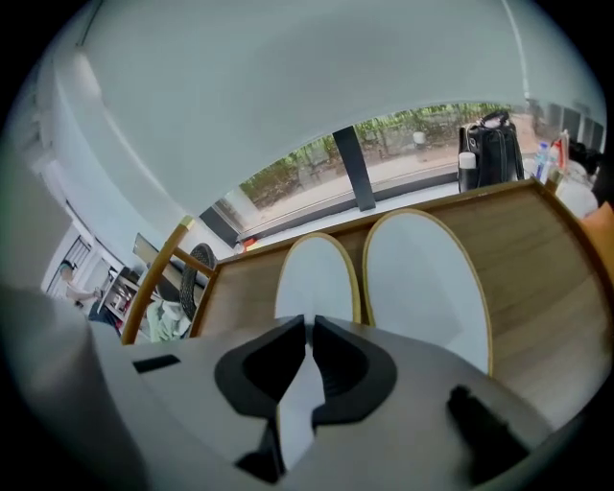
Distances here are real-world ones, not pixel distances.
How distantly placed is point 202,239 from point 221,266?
67.1cm

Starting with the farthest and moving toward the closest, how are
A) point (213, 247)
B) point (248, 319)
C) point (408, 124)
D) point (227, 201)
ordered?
point (227, 201)
point (213, 247)
point (408, 124)
point (248, 319)

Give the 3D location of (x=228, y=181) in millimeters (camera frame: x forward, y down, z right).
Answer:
(540, -270, -348)

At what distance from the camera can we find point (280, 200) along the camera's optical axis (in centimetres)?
89.7

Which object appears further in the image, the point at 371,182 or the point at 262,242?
the point at 262,242

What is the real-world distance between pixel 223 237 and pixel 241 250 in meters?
0.164

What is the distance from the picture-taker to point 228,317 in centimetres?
21.4

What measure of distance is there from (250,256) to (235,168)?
433 millimetres

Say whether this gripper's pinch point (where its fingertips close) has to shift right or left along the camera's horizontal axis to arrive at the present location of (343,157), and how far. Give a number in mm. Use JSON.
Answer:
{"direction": "right", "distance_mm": 129}

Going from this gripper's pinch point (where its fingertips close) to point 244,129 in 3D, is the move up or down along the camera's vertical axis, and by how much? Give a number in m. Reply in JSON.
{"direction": "up", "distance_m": 0.438}

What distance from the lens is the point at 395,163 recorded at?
2.102ft

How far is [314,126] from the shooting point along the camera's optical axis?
367mm

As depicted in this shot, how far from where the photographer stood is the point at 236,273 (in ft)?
0.895

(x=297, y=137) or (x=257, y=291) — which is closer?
(x=257, y=291)

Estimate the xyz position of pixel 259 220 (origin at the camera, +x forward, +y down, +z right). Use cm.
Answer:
(102.0, -18.4, -37.4)

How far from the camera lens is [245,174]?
50.9 centimetres

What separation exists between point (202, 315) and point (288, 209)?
0.747 m

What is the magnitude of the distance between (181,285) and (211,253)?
17.58 inches

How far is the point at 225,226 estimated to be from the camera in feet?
3.079

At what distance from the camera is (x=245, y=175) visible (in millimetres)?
513

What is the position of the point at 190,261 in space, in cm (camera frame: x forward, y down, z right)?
(27.1, 3.7, -27.1)

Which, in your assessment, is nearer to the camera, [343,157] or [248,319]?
[248,319]

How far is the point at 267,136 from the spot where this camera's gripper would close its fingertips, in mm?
523

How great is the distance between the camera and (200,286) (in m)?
0.930

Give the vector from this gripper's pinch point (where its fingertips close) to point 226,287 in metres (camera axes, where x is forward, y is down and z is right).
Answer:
(0.159, 0.033, -0.164)

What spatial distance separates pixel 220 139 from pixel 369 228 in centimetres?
58.9

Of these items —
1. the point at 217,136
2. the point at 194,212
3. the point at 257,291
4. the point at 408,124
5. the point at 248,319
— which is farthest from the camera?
the point at 194,212
